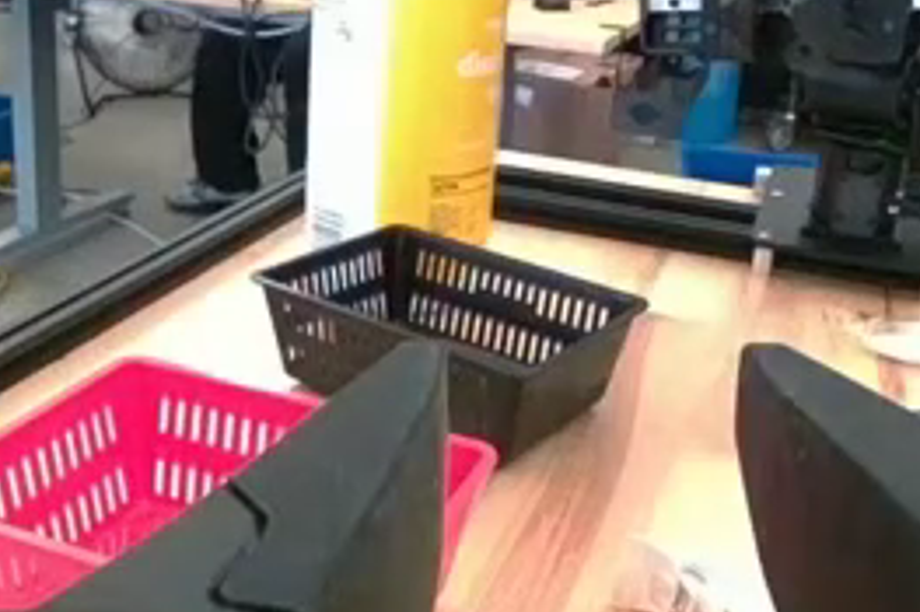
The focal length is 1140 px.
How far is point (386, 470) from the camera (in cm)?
7.9
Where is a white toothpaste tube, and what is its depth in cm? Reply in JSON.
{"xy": [676, 592], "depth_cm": 38.2}
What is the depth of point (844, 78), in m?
0.702
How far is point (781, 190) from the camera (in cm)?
80.3
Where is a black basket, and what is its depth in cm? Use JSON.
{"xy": [397, 285], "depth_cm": 59.7}
